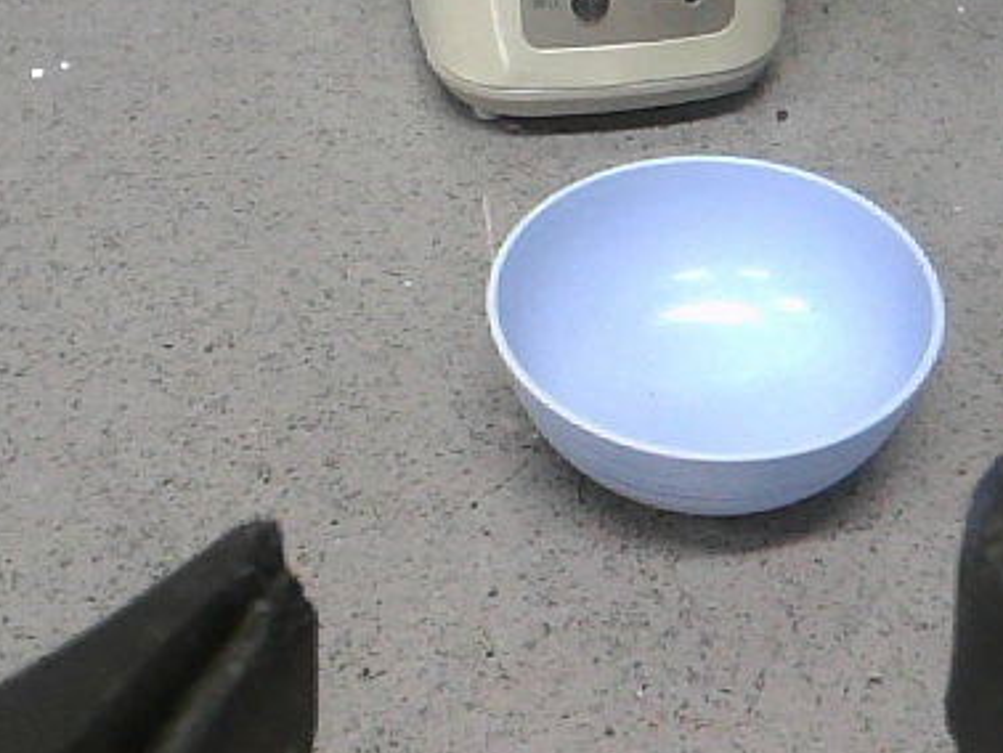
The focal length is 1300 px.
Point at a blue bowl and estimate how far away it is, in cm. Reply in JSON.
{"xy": [720, 327], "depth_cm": 43.7}
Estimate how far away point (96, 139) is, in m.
0.526
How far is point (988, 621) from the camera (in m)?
0.107
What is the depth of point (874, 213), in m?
0.408
